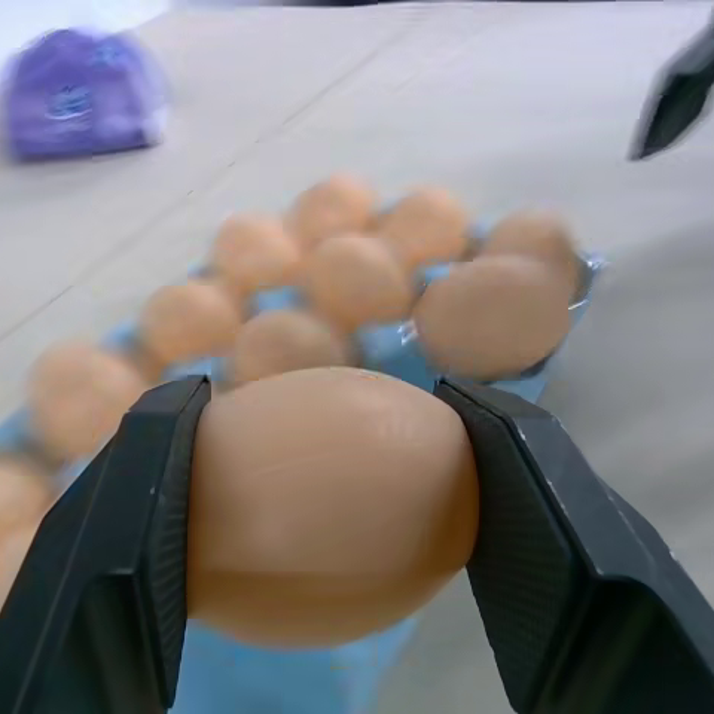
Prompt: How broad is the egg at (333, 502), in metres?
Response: It's about 0.04 metres across.

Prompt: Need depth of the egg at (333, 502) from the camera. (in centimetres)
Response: 8 centimetres.

